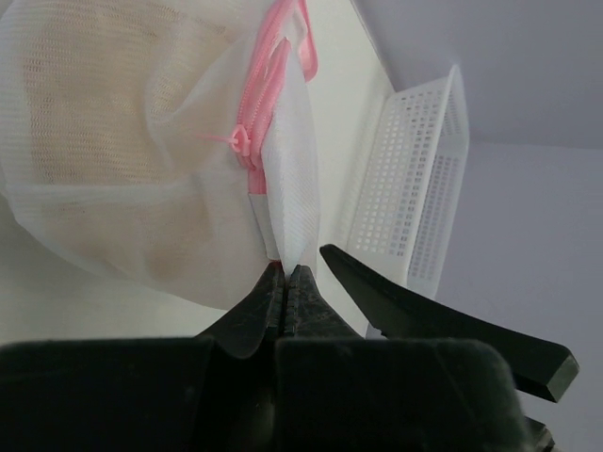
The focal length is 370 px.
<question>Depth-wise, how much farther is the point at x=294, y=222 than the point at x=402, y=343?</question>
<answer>10.3 cm</answer>
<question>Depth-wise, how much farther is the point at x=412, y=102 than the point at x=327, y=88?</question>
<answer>12.4 cm</answer>
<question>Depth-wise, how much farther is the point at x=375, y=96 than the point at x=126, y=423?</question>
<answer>52.0 cm</answer>
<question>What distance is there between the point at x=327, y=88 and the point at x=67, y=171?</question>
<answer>31.0 cm</answer>
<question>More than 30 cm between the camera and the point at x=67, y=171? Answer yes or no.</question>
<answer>no</answer>
